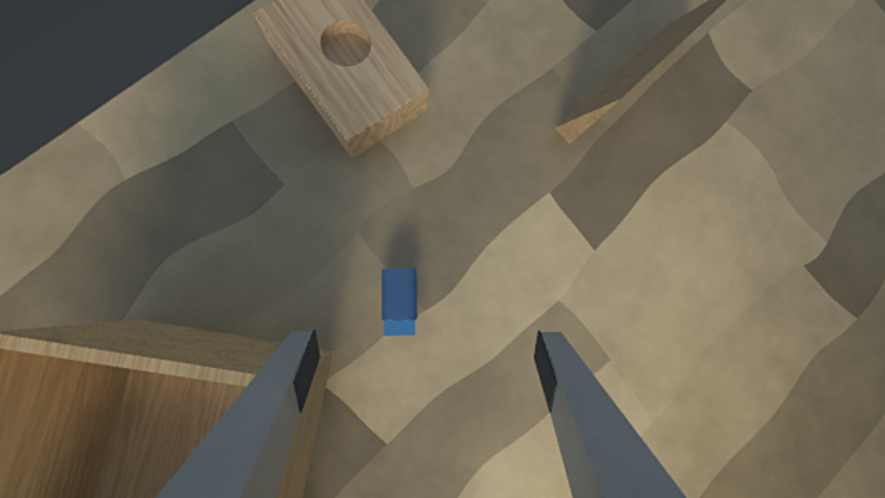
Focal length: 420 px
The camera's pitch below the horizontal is 81 degrees.
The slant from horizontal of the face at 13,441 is 90 degrees.
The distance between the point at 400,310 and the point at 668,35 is 0.26 metres.
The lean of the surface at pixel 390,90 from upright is 90 degrees.
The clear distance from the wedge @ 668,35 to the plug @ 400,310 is 0.15 metres.
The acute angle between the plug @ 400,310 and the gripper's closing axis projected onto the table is 88 degrees.
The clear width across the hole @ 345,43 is 0.03 metres.
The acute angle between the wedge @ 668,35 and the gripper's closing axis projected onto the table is 43 degrees.
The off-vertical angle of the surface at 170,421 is 90 degrees.
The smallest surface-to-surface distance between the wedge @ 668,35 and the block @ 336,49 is 0.10 metres.
